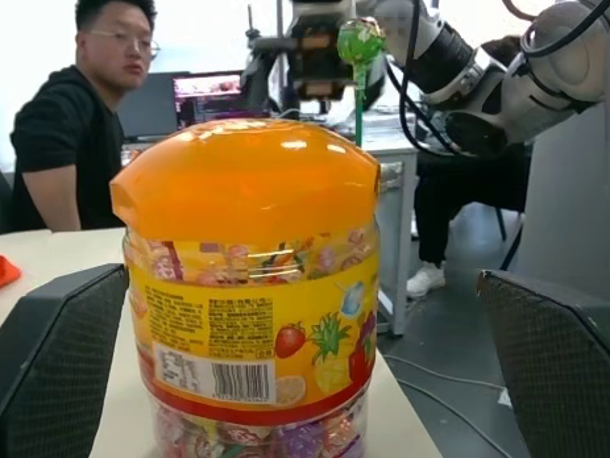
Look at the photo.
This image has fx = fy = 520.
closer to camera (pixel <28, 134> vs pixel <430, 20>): pixel <430, 20>
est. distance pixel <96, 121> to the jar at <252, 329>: 40.2 inches
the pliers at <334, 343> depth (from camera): not in the image
